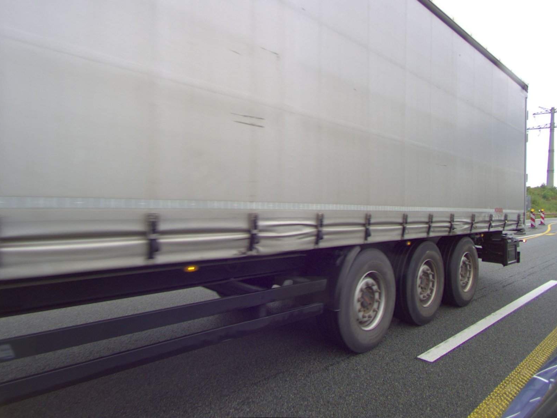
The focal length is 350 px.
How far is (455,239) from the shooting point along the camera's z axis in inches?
191

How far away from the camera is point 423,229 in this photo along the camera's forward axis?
166 inches

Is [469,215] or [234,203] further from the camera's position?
[469,215]

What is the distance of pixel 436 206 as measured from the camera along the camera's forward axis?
4.40 m

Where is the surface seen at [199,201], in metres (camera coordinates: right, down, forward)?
(-0.49, -0.04, 2.12)

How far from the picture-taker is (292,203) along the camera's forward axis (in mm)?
2598

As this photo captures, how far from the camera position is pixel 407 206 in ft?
12.8

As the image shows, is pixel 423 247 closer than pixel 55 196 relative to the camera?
No

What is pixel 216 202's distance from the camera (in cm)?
218

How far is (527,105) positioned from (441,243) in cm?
439

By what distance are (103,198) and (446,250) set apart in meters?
4.73

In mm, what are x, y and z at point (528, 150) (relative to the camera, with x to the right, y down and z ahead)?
(5087, -1140, 7199)

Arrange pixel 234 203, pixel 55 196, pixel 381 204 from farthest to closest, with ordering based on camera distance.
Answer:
pixel 381 204 > pixel 234 203 > pixel 55 196

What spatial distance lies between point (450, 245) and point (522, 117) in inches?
146

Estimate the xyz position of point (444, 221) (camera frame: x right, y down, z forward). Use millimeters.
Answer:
(2164, 160, 4600)

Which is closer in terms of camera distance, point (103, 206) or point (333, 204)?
point (103, 206)

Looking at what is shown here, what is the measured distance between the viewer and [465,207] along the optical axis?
505 cm

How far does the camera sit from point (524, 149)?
23.0 ft

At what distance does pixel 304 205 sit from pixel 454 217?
3.03m

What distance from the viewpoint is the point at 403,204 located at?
384 cm

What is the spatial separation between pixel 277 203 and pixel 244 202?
11.5 inches

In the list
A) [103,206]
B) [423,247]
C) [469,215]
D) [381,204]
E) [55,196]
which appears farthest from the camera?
[469,215]

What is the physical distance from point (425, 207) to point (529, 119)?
4.88 metres
